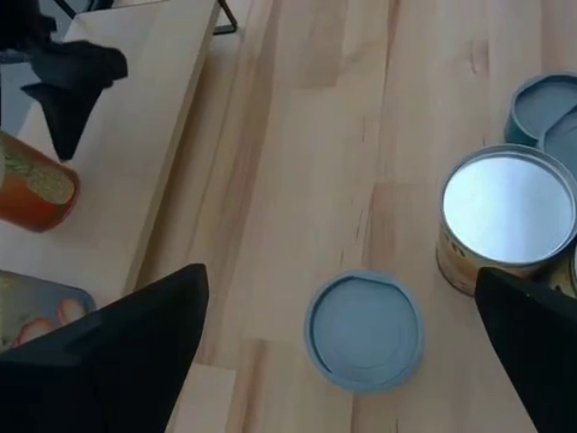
Input: Figure out the distance from the fingertips to the low blue-grey can at pixel (363, 331). (in cm) Just the number.
Output: 11.6
